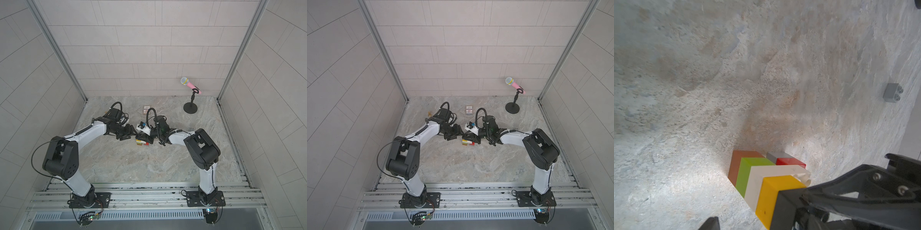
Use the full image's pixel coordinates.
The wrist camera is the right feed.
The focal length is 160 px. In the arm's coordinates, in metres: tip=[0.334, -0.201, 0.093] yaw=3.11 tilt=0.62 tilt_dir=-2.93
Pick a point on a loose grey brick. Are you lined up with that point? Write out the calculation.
Loose grey brick: at (892, 92)
Where the gripper would land if lowered vertically: (718, 165)
Error right in the image ≈ 0.371 m
Error up in the image ≈ 0.052 m
Image right, in the arm's axes = (cos(yaw), sin(yaw)) = (cos(3.11), sin(3.11)) = (-1.000, 0.032)
Image up, in the arm's axes = (-sin(yaw), cos(yaw)) = (-0.032, -1.000)
Move = error right * image right + error up * image up = 0.371 * (-1.000, 0.032) + 0.052 * (-0.032, -1.000) = (-0.373, -0.040) m
New position = tip + move = (0.334, -0.201) + (-0.373, -0.040) = (-0.039, -0.241) m
Distance to move = sqrt((-0.373)^2 + (-0.040)^2) = 0.375 m
Lined up (within 0.02 m)? 0.375 >= 0.02, so no
